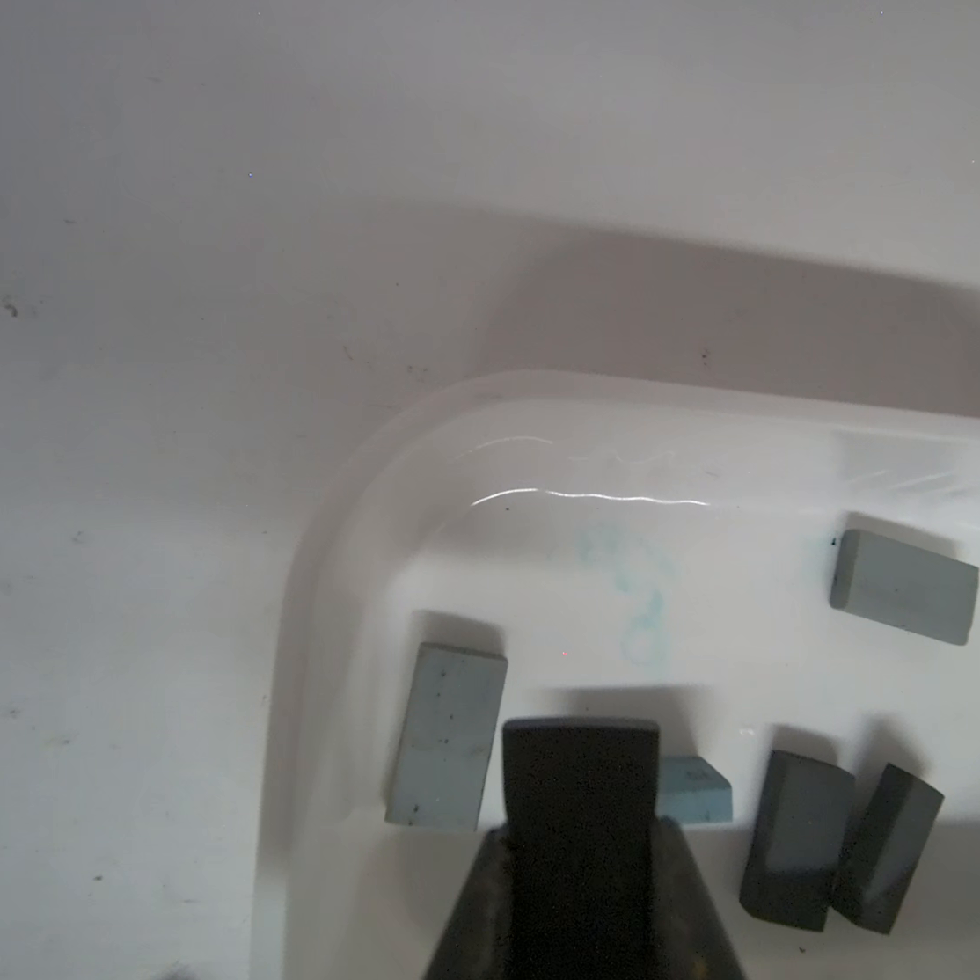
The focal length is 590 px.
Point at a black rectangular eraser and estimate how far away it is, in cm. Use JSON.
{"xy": [805, 806], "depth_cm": 17.7}
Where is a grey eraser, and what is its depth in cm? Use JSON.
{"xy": [904, 586], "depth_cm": 18.7}
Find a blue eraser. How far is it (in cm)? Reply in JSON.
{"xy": [693, 792], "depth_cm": 15.7}
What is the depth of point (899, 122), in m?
0.207
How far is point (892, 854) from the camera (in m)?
0.176
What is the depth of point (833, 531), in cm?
19.1
